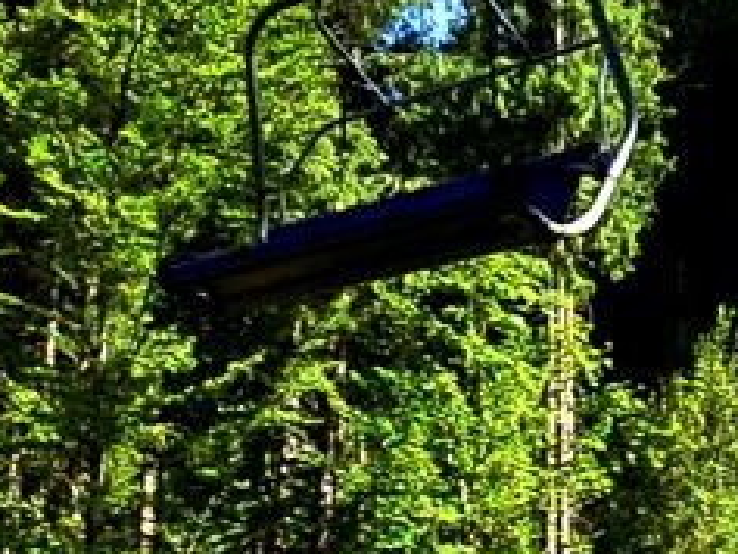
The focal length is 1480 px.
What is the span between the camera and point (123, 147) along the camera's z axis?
10.8m

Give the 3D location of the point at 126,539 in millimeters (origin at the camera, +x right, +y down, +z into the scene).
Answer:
(-1783, 1941, 11079)

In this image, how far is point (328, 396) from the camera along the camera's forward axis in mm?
13627

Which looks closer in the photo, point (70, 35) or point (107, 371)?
point (107, 371)

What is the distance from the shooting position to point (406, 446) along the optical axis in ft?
44.3

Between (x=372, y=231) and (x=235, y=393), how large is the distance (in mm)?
7726

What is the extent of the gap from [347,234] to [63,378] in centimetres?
595

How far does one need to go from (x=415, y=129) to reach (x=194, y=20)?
7.56 meters

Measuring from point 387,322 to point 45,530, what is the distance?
523cm

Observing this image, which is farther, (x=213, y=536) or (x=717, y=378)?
(x=717, y=378)

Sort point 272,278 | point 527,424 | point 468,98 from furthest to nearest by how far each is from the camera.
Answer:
point 468,98 > point 527,424 > point 272,278

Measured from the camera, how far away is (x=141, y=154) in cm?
1081

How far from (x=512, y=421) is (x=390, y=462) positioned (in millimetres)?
1493

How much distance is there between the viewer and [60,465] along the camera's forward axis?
1083 centimetres

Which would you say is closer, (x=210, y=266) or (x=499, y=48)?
(x=210, y=266)

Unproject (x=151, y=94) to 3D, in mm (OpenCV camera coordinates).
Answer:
(-1590, -1335, 11011)

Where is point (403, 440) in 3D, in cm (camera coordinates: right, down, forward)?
(32, 150, 1362)

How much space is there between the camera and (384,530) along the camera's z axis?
1308 cm

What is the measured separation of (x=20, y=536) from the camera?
399 inches

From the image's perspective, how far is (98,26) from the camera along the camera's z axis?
11.1 metres

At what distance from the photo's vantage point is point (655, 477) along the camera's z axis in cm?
1997

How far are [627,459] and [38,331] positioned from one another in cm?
1105

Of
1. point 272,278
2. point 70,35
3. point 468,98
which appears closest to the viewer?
point 272,278
